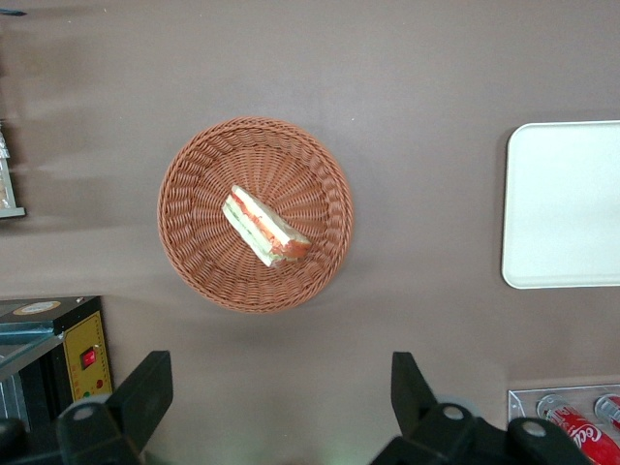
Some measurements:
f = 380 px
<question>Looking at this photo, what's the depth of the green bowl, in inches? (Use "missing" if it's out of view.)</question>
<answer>missing</answer>
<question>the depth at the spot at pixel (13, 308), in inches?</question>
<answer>22.9 inches.</answer>
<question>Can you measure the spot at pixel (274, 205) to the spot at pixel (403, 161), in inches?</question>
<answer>8.5 inches.</answer>
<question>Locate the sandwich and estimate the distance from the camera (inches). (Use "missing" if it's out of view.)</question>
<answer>(264, 227), 20.3 inches</answer>
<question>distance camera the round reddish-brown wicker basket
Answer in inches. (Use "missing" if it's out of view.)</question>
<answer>22.6 inches.</answer>
